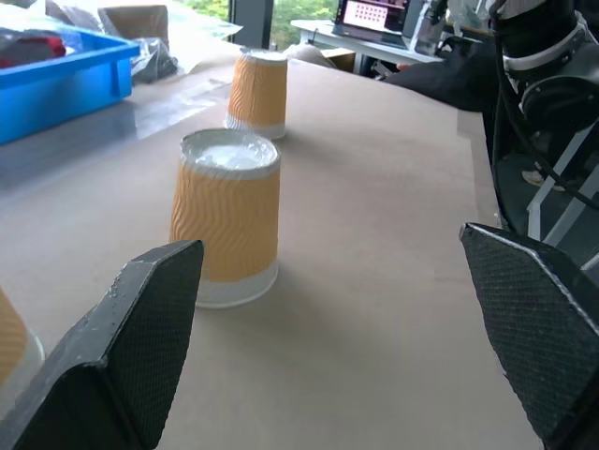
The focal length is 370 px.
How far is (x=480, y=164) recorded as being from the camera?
1.541 feet

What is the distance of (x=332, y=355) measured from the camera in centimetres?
20.3

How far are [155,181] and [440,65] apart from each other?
60.6 cm

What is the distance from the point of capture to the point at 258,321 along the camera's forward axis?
0.213 m

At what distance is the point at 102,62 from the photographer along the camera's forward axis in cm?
38.3

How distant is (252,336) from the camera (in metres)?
0.204

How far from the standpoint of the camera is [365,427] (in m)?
0.173

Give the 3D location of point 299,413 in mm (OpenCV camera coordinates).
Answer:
(0, 89, 174)

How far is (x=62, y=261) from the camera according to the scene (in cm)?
22.4

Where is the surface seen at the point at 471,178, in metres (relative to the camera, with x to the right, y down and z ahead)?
(0.200, -0.056, 0.429)

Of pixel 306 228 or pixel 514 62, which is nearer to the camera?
pixel 306 228

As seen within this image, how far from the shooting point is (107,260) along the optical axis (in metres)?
0.231

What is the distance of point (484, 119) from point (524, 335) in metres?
0.691

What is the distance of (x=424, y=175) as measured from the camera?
413 millimetres

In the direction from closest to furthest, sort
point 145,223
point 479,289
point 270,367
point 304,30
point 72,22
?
point 479,289
point 270,367
point 145,223
point 72,22
point 304,30

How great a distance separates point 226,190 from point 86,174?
0.188m

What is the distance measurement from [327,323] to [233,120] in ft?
0.904

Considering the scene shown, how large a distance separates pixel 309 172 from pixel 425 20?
126.6cm

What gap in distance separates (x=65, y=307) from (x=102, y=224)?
7.6 cm

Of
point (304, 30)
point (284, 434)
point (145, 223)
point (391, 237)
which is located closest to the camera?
point (284, 434)

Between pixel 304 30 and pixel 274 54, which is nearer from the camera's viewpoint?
pixel 274 54

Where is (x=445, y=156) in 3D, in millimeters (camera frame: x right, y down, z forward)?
(188, -90, 473)

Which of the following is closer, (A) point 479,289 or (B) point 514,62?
(A) point 479,289
